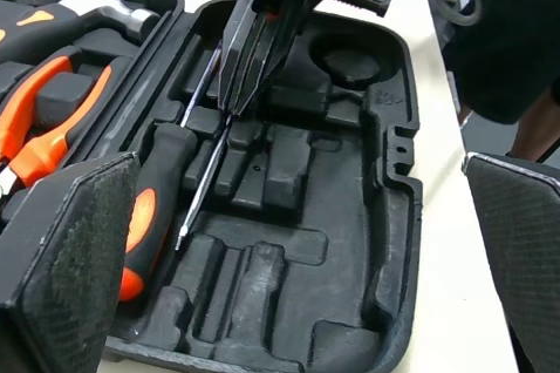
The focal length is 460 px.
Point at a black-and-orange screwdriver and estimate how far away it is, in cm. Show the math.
Pixel: (176, 143)
Opposite edges: (142, 164), (181, 177)
Apparent span = sqrt((181 - 142)^2 + (177 - 164)^2) = 41 px
True span ≈ 1.9 cm
Depth = focal length * true span / apparent span = 460 * 1.9 / 41 = 21.3 cm
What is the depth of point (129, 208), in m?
0.10
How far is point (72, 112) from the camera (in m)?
0.23
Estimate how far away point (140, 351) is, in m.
0.15
